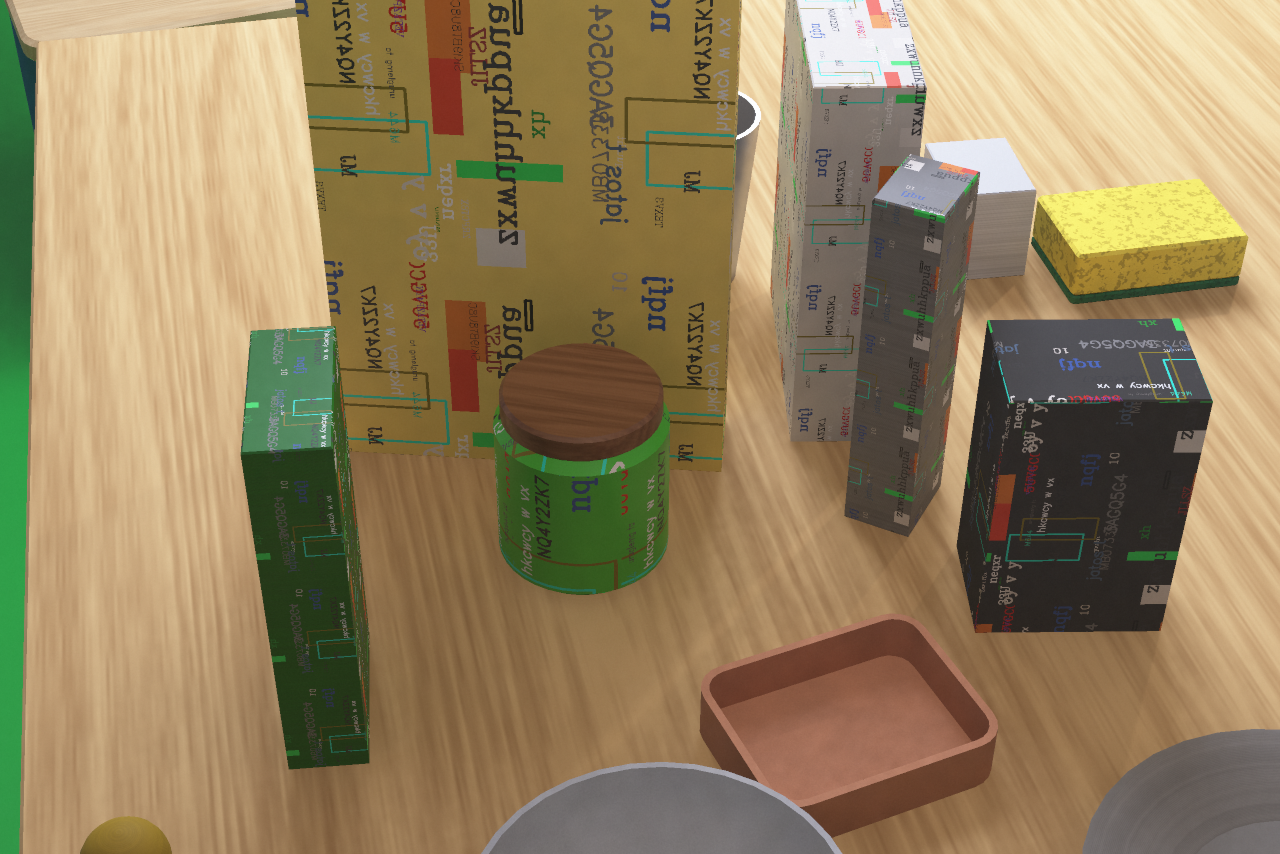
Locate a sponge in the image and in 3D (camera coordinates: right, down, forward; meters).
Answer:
[1138,241], at (0.309, -0.115, 1.231)

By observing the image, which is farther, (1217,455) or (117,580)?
(1217,455)

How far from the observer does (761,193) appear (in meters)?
1.34

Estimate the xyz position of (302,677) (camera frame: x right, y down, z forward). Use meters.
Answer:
(-0.152, 0.113, 0.898)

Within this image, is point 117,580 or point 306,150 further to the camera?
point 306,150

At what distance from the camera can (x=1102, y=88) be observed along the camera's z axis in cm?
146.2

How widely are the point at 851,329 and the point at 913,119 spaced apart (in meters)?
0.13

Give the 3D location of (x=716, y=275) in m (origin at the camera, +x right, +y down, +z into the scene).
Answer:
(0.040, -0.078, 1.029)

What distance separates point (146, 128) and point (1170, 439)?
795 mm

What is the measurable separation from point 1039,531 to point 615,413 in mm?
215

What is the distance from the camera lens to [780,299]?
1.18 m

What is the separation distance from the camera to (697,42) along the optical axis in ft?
3.11

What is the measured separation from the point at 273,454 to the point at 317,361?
63mm

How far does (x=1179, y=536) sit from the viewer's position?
3.185 ft

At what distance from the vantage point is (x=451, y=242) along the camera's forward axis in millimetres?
1030

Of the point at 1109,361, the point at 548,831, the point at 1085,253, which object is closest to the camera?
the point at 548,831

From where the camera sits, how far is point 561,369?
1.01m

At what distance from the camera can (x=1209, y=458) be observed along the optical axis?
112.2 cm
